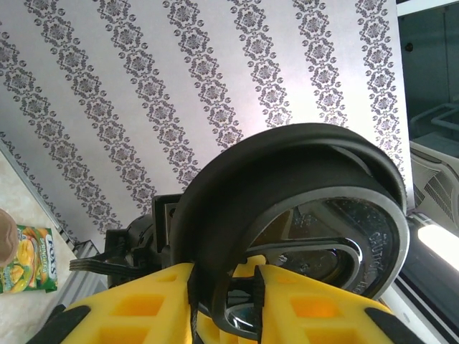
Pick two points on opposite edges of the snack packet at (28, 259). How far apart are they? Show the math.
True size: about 12.1 cm
Opposite edges: (28, 226), (28, 289)
Apparent size = 289 - 226 = 63 px
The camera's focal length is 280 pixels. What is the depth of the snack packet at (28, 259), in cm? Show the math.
Distance = focal length * true size / apparent size = 280 * 12.1 / 63 = 53.8 cm
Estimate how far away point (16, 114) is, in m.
0.656
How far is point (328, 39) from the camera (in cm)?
65.7
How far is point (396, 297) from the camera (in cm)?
63.2
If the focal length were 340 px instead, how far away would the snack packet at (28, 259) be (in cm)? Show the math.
Distance = focal length * true size / apparent size = 340 * 12.1 / 63 = 65.3 cm
